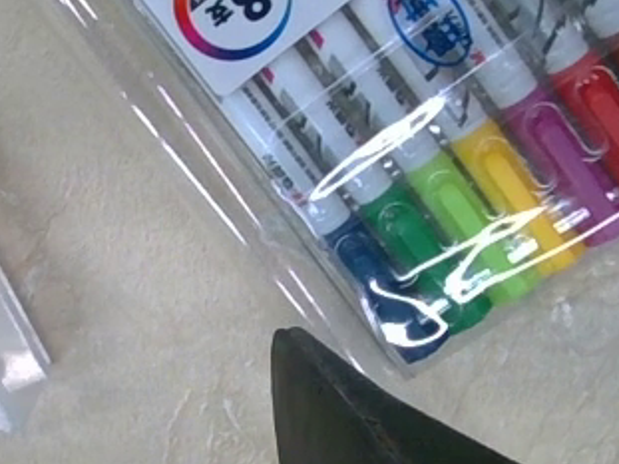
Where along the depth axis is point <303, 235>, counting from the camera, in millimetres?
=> 215 mm
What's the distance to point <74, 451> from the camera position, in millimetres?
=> 238 mm
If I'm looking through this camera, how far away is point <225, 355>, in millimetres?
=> 232 mm
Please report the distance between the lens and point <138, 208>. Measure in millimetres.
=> 219 mm
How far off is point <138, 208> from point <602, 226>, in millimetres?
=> 108 mm
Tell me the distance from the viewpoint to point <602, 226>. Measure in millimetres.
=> 211 mm
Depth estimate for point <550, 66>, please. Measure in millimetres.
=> 203 mm
